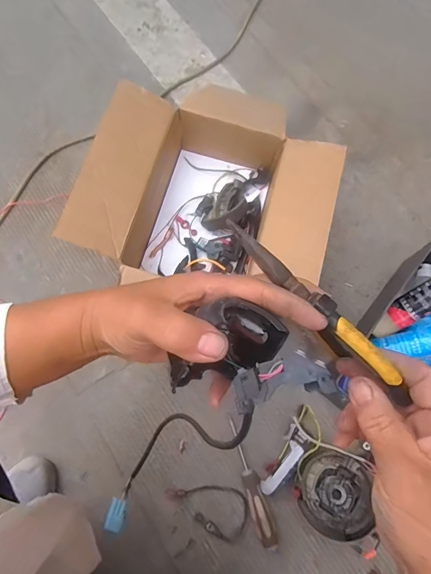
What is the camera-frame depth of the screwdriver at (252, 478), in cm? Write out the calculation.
Edge pixels: (228, 416), (272, 550)
Physical size across the view ≈ 23.0 cm
Size in pixels = √((272 − 228)² + (550 − 416)²) = 141 px
Focal length ≈ 370 px
Depth = focal length × physical size ÷ size in pixels = 370 × 23.0 ÷ 141 = 60.4 cm
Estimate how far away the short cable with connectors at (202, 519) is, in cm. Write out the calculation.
Edge pixels: (171, 488), (233, 542)
Physical size across the view ≈ 13.2 cm
Size in pixels = √((233 − 171)² + (542 − 488)²) = 82 px
Depth = focal length × physical size ÷ size in pixels = 370 × 13.2 ÷ 82 = 59.6 cm
